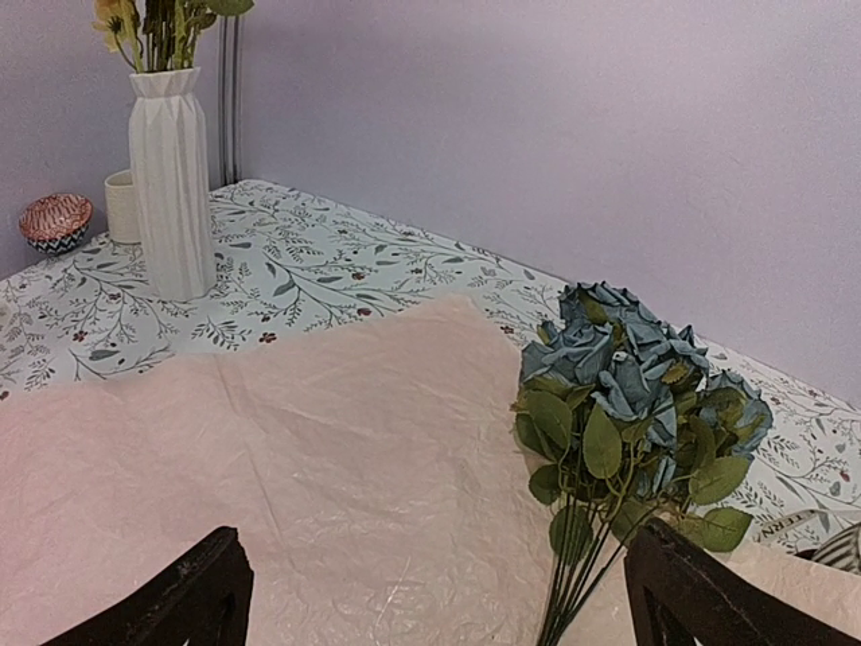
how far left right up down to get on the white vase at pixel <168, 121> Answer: left: 24 centimeters, up: 11 centimeters
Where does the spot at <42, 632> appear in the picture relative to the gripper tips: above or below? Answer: below
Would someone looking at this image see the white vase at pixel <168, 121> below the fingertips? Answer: no
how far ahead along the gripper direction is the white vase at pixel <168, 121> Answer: 32 centimeters
